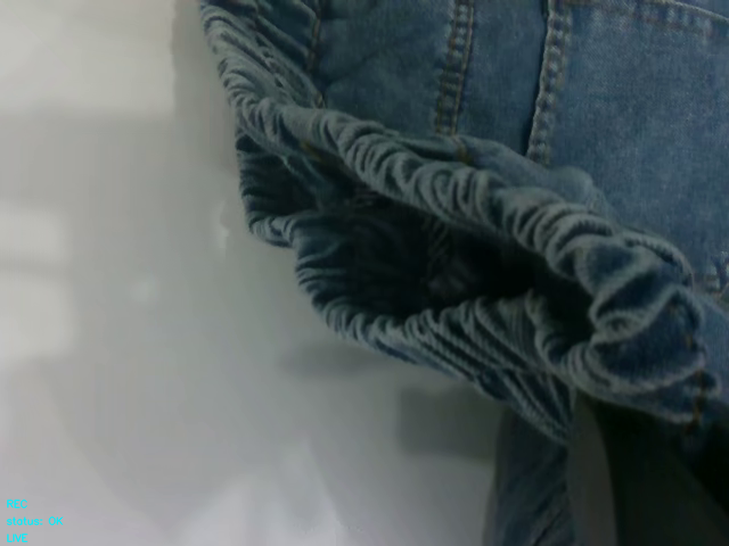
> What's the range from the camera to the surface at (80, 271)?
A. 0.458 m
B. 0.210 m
B. 0.210 m
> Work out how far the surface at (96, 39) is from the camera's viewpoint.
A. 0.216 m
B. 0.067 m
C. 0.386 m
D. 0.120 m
A. 0.216 m
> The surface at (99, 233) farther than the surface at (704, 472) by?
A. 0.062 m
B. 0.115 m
B. 0.115 m
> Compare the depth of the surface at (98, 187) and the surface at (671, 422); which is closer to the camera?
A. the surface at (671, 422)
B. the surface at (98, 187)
A. the surface at (671, 422)
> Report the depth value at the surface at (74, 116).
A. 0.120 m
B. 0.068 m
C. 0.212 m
C. 0.212 m
